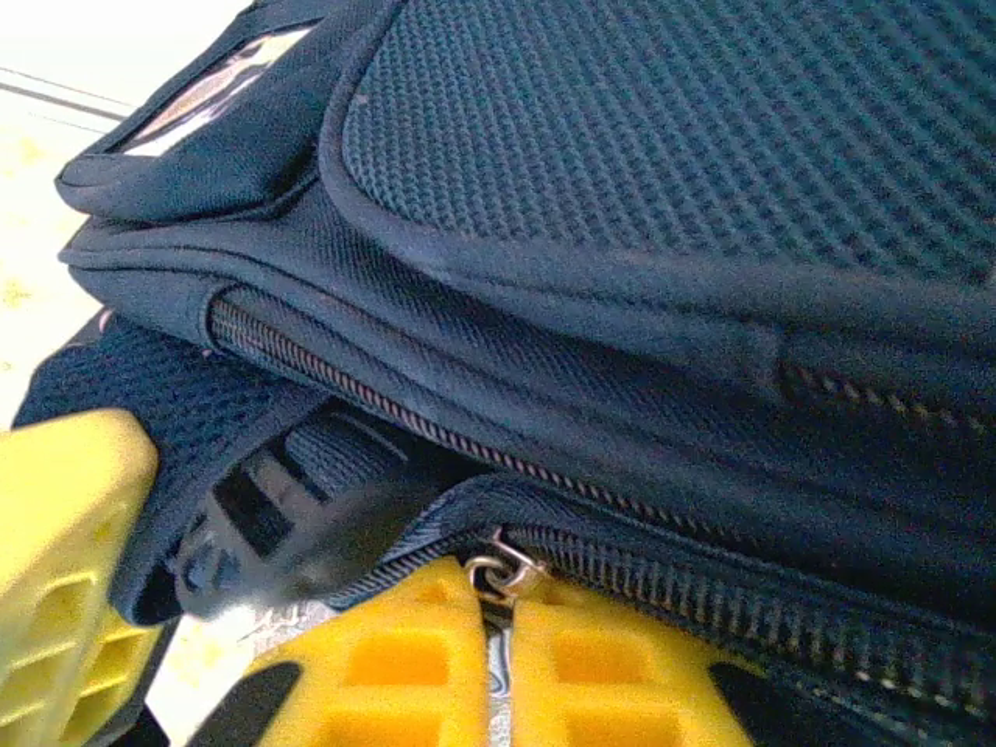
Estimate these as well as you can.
In the gripper frame, the vertical correction needed to align with the bag near column 654, row 234 is 5.8 cm up.
The side offset from the fingertips to the bag near column 654, row 234 works out to 1.5 cm to the right.
